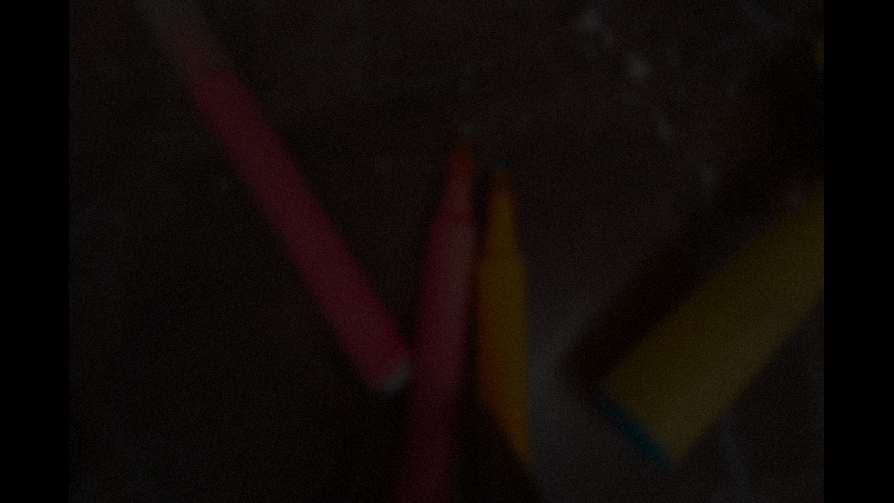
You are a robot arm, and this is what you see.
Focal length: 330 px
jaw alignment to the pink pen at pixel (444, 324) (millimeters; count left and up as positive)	[-5, 23]
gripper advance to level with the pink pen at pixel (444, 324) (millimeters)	14
